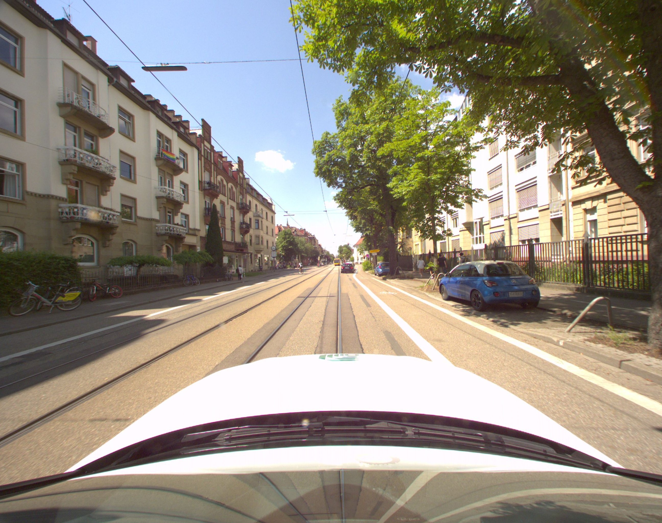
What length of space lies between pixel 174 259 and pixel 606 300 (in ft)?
81.5

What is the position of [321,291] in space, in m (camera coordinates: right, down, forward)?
(-0.71, 1.62, 12.76)

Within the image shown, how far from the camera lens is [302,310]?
308 inches

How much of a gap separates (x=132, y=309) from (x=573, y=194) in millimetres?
24258

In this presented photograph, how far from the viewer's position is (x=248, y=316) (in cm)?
720

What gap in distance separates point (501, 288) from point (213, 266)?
917 inches

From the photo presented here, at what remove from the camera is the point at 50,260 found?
31.4ft

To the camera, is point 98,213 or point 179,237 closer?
point 98,213

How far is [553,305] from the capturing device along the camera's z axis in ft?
24.3

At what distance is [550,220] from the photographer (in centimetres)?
1730

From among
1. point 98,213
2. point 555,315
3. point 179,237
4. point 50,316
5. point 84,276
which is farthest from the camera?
point 179,237

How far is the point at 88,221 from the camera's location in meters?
15.7

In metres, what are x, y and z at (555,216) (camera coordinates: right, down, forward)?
(15.05, -2.96, 16.95)

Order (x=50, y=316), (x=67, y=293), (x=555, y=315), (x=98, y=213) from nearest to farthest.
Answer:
1. (x=555, y=315)
2. (x=50, y=316)
3. (x=67, y=293)
4. (x=98, y=213)

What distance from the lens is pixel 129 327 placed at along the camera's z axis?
6503 millimetres

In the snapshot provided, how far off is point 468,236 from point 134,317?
100 ft

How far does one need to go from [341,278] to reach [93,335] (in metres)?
18.2

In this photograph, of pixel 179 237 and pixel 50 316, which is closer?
pixel 50 316

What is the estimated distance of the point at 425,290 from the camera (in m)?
12.0

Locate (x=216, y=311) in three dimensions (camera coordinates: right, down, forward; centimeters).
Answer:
(-396, 169, 821)

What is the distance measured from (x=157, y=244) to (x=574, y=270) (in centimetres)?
2912

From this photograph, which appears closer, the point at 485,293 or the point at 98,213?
the point at 485,293

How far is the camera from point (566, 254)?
32.0 ft
